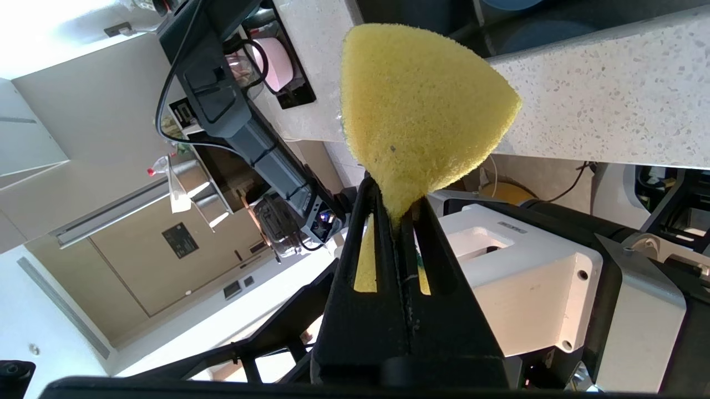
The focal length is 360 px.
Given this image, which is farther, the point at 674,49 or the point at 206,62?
the point at 206,62

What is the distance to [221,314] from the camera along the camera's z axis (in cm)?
374.3

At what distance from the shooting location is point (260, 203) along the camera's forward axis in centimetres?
153.5

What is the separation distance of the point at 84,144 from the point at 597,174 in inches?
81.22

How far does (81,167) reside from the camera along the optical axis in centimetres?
165.7

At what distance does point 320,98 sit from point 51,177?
60.58 inches

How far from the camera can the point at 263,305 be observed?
3.905m

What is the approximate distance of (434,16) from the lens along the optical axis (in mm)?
585

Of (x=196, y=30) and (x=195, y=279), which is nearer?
(x=196, y=30)

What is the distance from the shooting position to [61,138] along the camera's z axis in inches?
62.50

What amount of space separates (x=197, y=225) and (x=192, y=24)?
153.82 inches

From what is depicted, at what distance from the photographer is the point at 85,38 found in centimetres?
139.1

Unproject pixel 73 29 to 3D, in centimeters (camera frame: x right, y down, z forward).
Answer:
(-101.7, -62.0, 127.1)

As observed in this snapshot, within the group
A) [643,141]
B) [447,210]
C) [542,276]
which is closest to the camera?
[643,141]

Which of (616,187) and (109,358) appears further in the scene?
(109,358)

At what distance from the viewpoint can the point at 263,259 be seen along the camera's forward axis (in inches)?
171.49

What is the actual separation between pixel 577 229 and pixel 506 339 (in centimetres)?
17.2

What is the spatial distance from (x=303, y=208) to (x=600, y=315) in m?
0.441

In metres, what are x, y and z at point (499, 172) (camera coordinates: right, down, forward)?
(0.673, -0.135, 1.665)

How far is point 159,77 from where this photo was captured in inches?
66.30

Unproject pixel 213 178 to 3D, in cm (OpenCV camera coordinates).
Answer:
(-59.5, -9.5, 148.2)

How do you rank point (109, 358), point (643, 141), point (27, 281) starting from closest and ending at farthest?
1. point (643, 141)
2. point (27, 281)
3. point (109, 358)

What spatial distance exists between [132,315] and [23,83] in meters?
3.272
